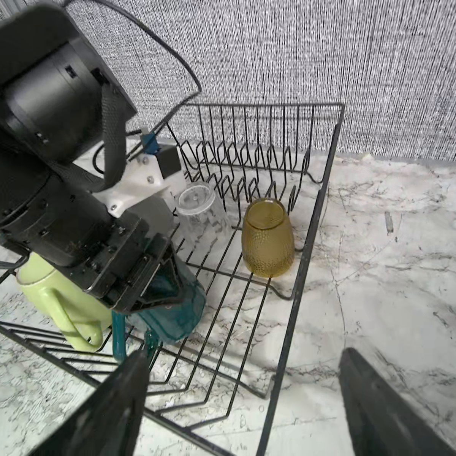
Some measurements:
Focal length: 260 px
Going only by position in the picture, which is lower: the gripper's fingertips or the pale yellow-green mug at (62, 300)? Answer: In the picture, the gripper's fingertips appear lower than the pale yellow-green mug at (62, 300).
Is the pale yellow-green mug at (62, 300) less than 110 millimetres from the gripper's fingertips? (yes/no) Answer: no
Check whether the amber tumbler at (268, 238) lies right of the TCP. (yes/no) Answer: yes
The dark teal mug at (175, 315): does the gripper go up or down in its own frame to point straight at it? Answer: In the end effector's frame, pointing straight at the dark teal mug at (175, 315) requires the gripper to move down.
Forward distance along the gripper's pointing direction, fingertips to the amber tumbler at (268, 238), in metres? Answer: That'd be 0.199 metres.
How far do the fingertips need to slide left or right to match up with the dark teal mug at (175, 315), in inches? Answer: 2.7 inches left, approximately.
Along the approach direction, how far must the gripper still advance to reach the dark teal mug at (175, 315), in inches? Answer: 5.0 inches ahead.
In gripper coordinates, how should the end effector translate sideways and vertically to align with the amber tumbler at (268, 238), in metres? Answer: To line the gripper up with the amber tumbler at (268, 238) in its own frame, it should move 0.028 metres right and 0.064 metres down.
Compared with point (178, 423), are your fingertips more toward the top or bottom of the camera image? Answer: The fingertips are nearer the top of the camera image than point (178, 423).
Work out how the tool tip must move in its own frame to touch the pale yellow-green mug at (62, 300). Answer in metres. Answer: Move 0.198 metres left, 0.108 metres down and 0.148 metres forward.
